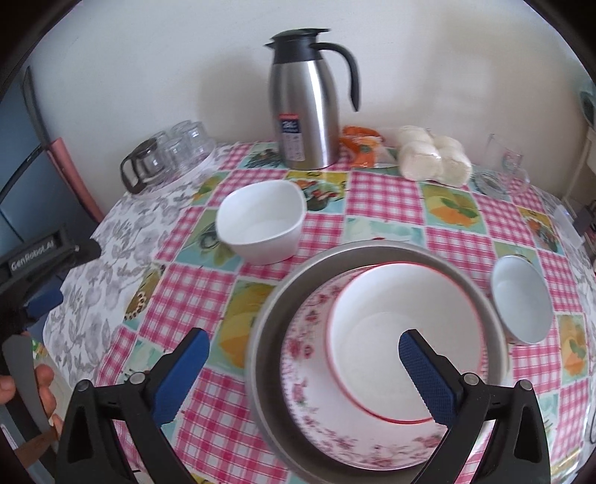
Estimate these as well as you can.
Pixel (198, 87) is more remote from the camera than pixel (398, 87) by 8 cm.
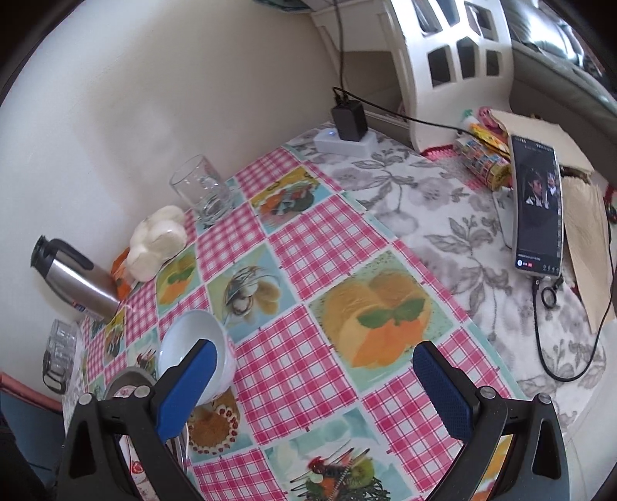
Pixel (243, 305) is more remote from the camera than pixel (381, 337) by 8 cm.
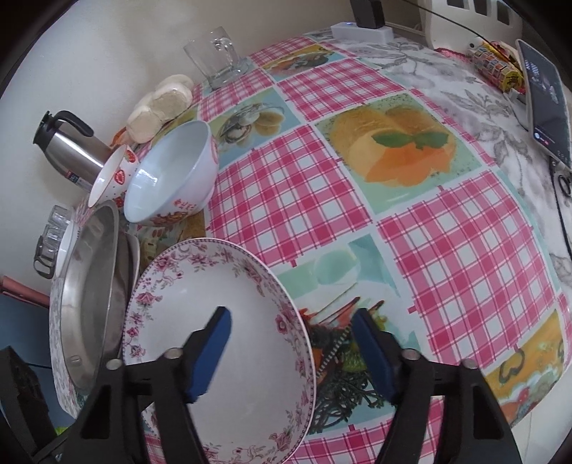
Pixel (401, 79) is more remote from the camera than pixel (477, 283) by 7 cm.
